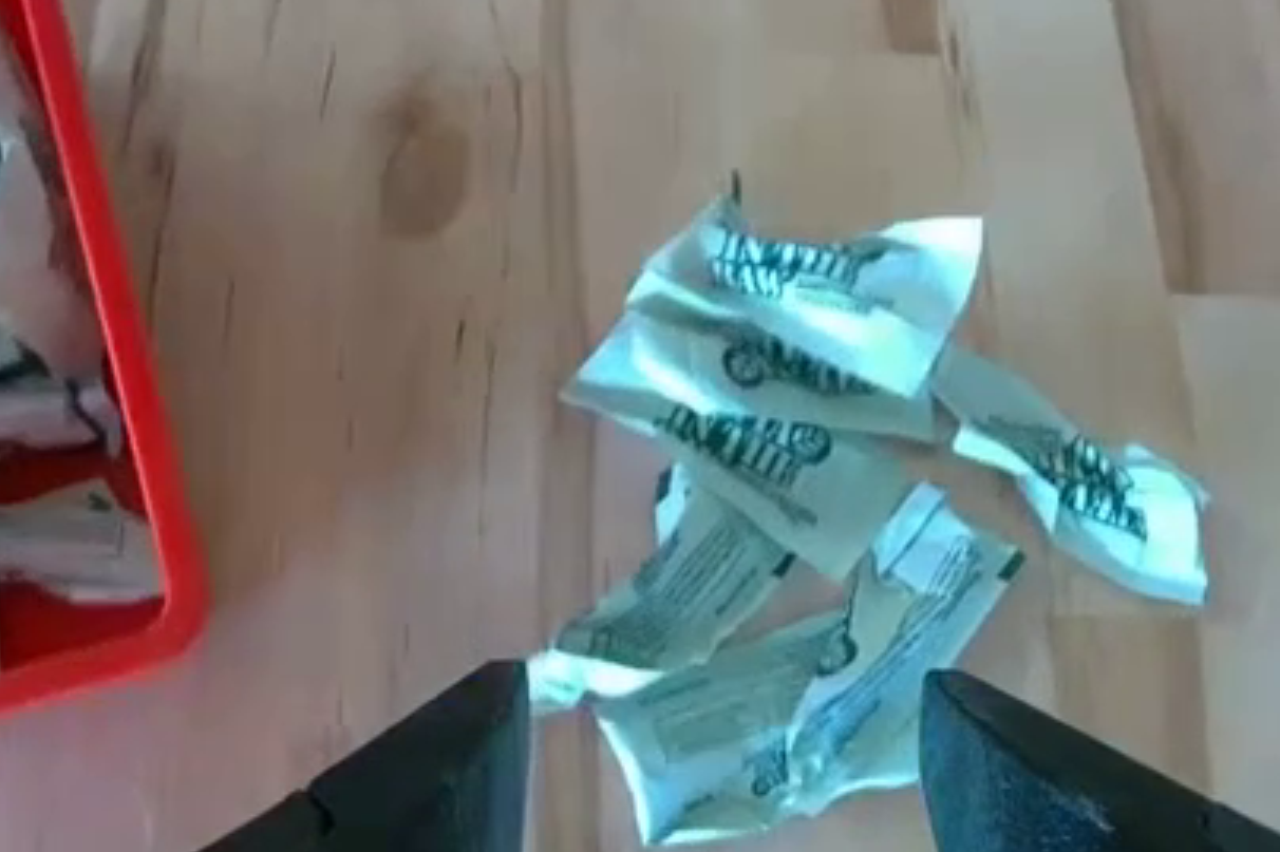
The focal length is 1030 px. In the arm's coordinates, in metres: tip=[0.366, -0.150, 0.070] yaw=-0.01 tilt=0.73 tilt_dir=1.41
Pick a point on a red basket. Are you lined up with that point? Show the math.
Red basket: pixel (128, 644)
Where the gripper would land if lowered vertically: (662, 799)
Gap right in the picture ≈ -0.068 m
Gap up in the picture ≈ 0.009 m
Picture right, in the arm's axes = (cos(yaw), sin(yaw)) = (cos(-0.01), sin(-0.01)) = (1.000, -0.010)
Picture up, in the arm's axes = (-sin(yaw), cos(yaw)) = (0.010, 1.000)
Move = gap right * picture right + gap up * picture up = -0.068 * (1.000, -0.010) + 0.009 * (0.010, 1.000) = (-0.068, 0.010) m
Target = tip + move = (0.366, -0.150) + (-0.068, 0.010) = (0.298, -0.140) m
Length of the move = sqrt((-0.068)^2 + 0.010^2) = 0.069 m
Lined up (within 0.02 m)? 0.069 >= 0.02, so no
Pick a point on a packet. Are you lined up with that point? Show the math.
Packet: pixel (1123, 502)
Where the gripper would land if lowered vertically: (662, 799)
Gap right in the picture ≈ 0.086 m
Gap up in the picture ≈ 0.054 m
Picture right, in the arm's axes = (cos(yaw), sin(yaw)) = (cos(-0.01), sin(-0.01)) = (1.000, -0.010)
Picture up, in the arm's axes = (-sin(yaw), cos(yaw)) = (0.010, 1.000)
Move = gap right * picture right + gap up * picture up = 0.086 * (1.000, -0.010) + 0.054 * (0.010, 1.000) = (0.087, 0.053) m
Target = tip + move = (0.366, -0.150) + (0.087, 0.053) = (0.453, -0.097) m
Length of the move = sqrt(0.087^2 + 0.053^2) = 0.102 m
Lined up (within 0.02 m)? 0.102 >= 0.02, so no
